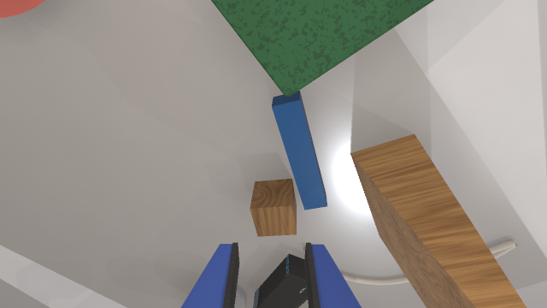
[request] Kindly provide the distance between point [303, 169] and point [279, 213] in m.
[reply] 0.037 metres
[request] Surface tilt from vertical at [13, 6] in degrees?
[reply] 61 degrees
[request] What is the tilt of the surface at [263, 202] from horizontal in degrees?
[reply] 90 degrees
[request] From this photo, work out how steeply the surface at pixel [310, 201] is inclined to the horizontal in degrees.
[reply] 0 degrees
